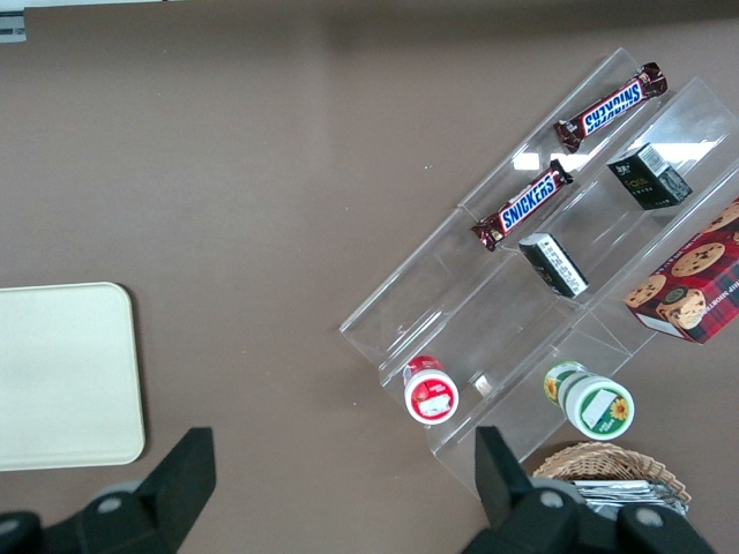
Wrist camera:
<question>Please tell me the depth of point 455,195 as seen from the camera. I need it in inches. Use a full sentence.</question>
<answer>Point 455,195 is at a depth of 24 in.</answer>
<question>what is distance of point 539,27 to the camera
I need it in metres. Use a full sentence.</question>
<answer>The camera sees point 539,27 at a depth of 0.59 m.</answer>
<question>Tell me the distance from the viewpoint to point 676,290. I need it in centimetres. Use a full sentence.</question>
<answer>Point 676,290 appears at a camera distance of 42 cm.</answer>
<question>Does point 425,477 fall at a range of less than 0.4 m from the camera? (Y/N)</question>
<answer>N</answer>
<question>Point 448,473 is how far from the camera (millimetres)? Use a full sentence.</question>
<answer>The camera sees point 448,473 at a depth of 628 mm.</answer>
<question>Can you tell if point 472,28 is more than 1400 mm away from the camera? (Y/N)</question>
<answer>N</answer>
